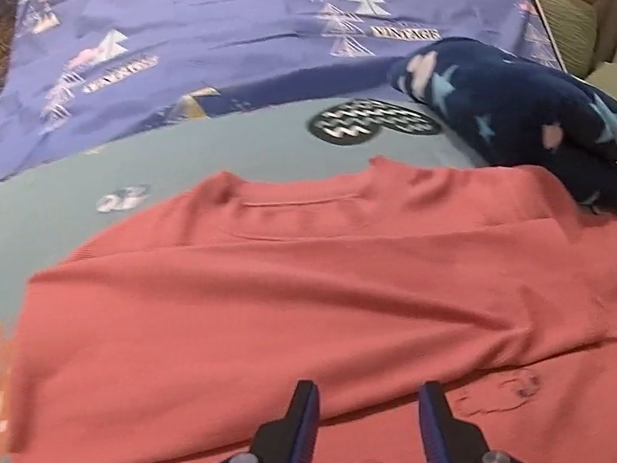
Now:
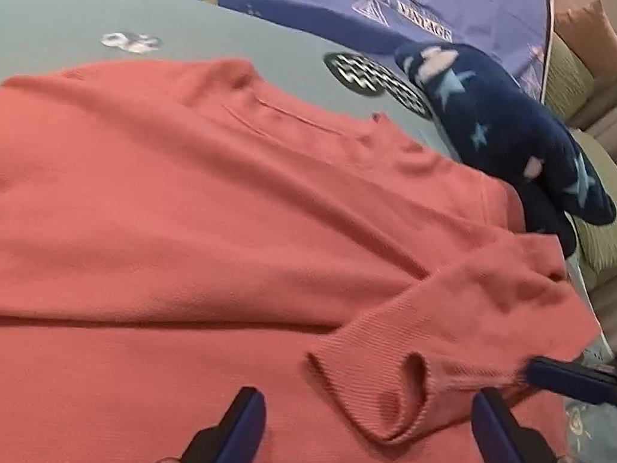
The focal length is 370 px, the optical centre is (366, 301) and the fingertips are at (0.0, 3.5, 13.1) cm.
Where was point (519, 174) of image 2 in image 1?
[541, 150]
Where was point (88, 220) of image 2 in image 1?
[126, 382]
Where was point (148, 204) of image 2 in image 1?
[170, 352]
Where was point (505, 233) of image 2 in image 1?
[548, 222]
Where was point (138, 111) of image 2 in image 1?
[139, 269]
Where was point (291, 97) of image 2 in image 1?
[279, 185]
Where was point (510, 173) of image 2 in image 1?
[532, 153]
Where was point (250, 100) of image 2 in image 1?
[239, 209]
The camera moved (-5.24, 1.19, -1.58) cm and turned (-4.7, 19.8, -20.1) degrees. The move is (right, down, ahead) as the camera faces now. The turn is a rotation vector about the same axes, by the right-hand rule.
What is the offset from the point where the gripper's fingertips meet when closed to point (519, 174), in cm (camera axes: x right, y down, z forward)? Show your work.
In image 1: (541, 150)
Lens distortion: too large to triangulate
Estimated depth ≈ 30.0 cm
Right of the camera ≈ 13.8 cm
Down from the camera ≈ -11.4 cm
Offset = (right, down, depth) - fingertips = (13.8, -11.4, 30.0) - (0.0, 3.5, 13.1) = (13.8, -14.9, 16.9) cm
Would closing now pinch that exact spot? no
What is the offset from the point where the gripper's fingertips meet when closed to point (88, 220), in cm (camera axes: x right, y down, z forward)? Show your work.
In image 1: (126, 382)
Lens distortion: significant, but it mostly cancels in the depth
With the camera's turn undone = (126, 382) rotated by (4.7, -19.8, 20.1) degrees = (-131, 228)
Parallax in x = -131 - 88 = -219 px
Pixels from centre = -131 - 366 = -497 px
Depth = (focal length * move right - pixels from centre * move ahead) / parallax = (370 * (-5.24) - (-497) * (-1.58)) / (-219) = (-1938.8 - 785.26) / (-219) = -2724.06 / (-219) = 12.4 cm
Right of the camera ≈ -12.1 cm
Down from the camera ≈ -3.5 cm
Offset = (right, down, depth) - fingertips = (-12.1, -3.5, 12.4) - (0.0, 3.5, 13.1) = (-12.1, -7.0, -0.7) cm
Would closing now pinch that exact spot? no
